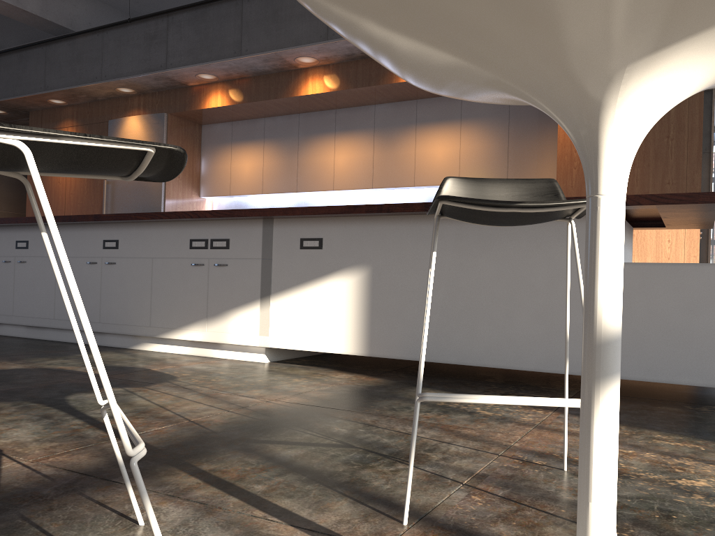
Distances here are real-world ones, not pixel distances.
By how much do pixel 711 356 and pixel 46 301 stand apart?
4597 millimetres

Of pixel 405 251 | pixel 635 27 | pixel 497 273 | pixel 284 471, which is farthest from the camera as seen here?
pixel 405 251

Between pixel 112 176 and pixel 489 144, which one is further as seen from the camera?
pixel 489 144

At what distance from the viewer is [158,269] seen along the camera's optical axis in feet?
14.1

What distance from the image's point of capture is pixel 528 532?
4.30 ft

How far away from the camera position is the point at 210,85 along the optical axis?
6.90m

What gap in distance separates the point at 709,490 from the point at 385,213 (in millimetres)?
2153

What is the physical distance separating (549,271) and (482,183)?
4.82 feet

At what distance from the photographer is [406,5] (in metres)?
0.76

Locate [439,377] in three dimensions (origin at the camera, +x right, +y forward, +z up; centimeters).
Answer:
(32, 351, -55)

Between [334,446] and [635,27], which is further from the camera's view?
[334,446]

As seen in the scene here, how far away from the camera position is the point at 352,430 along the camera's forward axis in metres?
2.18

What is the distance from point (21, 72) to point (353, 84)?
452 cm

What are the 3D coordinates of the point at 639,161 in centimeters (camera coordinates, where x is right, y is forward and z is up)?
(201, 485, 94)

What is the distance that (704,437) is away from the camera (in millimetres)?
2235

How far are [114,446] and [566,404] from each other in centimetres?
96

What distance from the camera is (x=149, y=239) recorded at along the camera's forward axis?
4.34m

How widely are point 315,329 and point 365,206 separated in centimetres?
81

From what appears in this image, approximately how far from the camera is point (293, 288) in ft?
12.4

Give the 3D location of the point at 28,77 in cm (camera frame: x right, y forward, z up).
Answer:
(-437, 759, 250)

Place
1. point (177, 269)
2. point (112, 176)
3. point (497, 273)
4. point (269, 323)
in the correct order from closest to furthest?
point (112, 176) < point (497, 273) < point (269, 323) < point (177, 269)

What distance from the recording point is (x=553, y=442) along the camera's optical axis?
2.10 m
